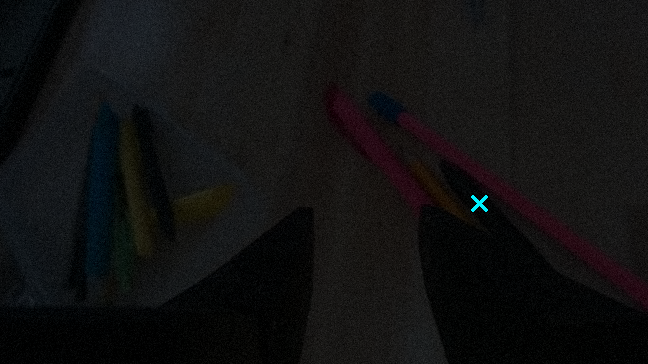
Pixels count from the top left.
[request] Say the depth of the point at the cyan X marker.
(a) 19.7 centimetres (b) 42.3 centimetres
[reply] (a)
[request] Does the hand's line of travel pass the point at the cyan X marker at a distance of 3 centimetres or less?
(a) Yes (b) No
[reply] (b)
